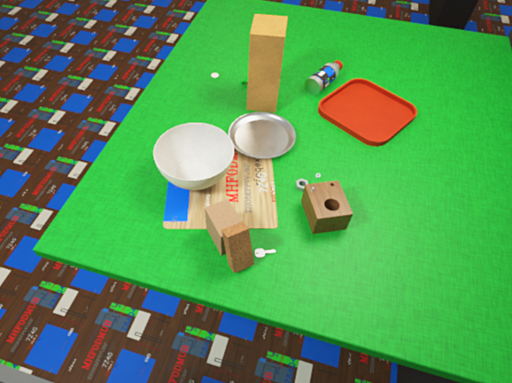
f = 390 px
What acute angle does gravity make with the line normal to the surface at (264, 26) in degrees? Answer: 0°
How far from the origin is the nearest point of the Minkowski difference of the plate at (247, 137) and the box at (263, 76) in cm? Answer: 1.9 centimeters
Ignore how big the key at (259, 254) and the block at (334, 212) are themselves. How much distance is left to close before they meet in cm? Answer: 9.1 centimeters
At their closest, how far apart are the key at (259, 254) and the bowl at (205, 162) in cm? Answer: 16.8 centimeters
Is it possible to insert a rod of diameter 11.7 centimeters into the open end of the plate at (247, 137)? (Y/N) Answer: Y
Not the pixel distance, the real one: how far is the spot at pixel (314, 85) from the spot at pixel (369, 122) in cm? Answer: 18.3 centimeters
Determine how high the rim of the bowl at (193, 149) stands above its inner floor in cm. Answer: 7.7 centimeters
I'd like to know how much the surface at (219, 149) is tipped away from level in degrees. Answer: 59°
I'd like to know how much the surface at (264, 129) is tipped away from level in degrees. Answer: 0°
